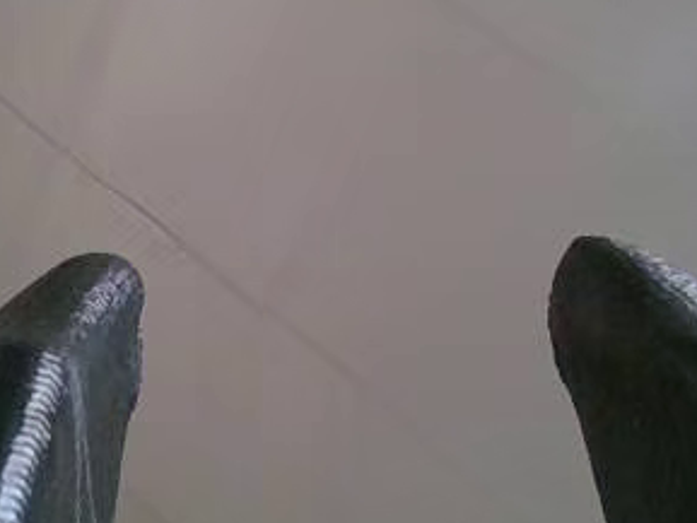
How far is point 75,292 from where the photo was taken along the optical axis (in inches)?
3.44

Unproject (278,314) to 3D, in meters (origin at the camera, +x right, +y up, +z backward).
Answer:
(-0.049, -0.036, -0.676)

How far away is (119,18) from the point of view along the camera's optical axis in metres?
0.630

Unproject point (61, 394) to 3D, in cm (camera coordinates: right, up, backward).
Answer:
(-2.1, -1.0, -7.0)

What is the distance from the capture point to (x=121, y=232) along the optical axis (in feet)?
2.339

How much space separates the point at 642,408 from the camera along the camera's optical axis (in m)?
0.084

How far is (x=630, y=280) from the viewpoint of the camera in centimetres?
9.1

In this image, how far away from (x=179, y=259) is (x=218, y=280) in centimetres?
3.4

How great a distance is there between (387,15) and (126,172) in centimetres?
24.0

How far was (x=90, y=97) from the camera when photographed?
672 mm

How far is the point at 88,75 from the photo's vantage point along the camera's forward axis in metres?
0.664

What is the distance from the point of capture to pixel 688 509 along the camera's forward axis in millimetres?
75

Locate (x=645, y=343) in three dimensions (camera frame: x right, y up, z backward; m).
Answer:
(0.024, -0.007, -0.084)

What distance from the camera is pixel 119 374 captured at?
9.4 cm
